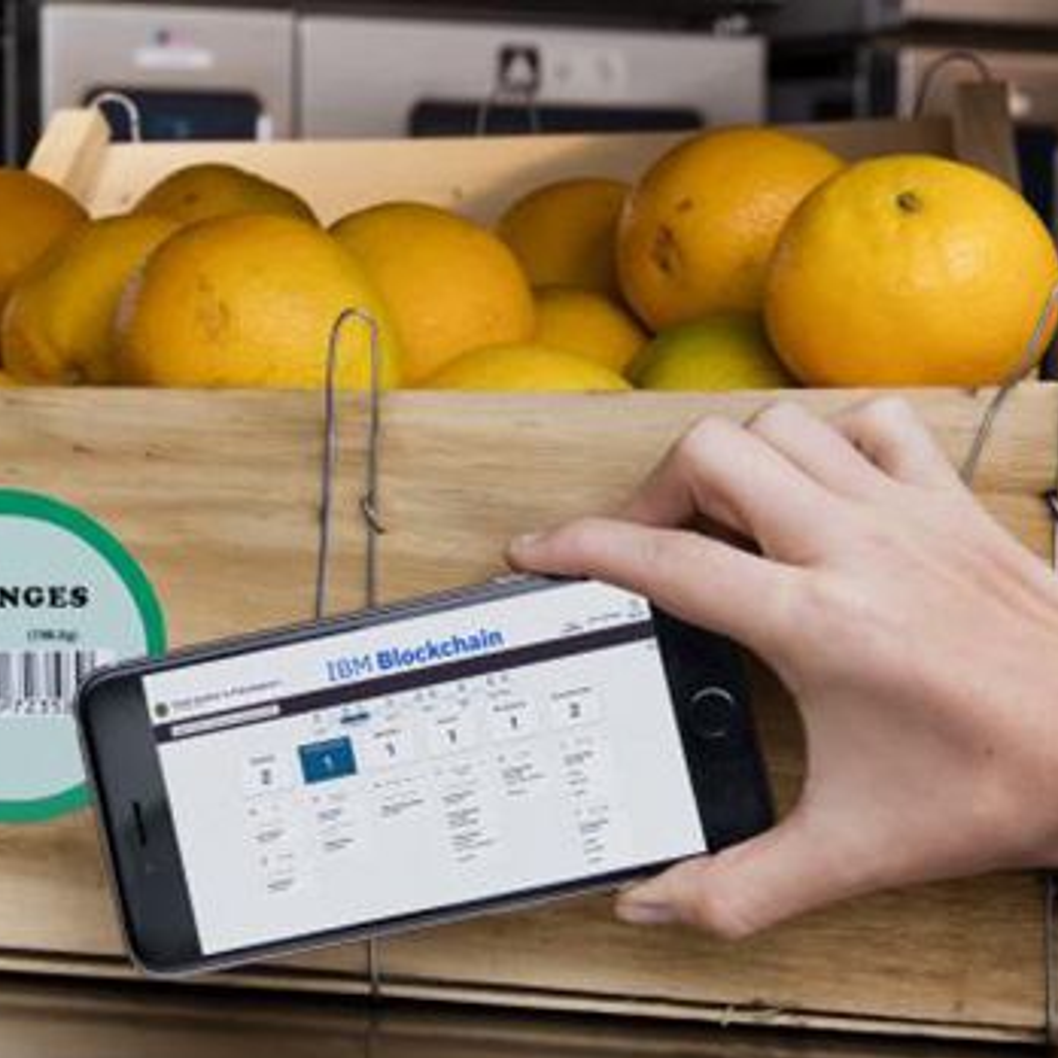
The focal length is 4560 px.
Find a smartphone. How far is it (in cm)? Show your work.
Pixel: (411, 767)
Edge pixels: (101, 822), (746, 712)
Apparent size = √((746 − 101)² + (822 − 712)²) = 654 px
Physical size ≈ 14.2 cm
Distance from the camera = focal length × physical size ÷ apparent size = 4560 × 14.2 ÷ 654 = 99.0 cm
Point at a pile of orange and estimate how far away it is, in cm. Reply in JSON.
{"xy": [484, 293], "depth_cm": 108.9}
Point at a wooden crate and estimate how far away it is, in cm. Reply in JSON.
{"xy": [259, 570], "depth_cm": 103.8}
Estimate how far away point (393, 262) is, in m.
1.10
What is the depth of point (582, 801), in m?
0.99
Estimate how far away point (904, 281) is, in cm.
102.0
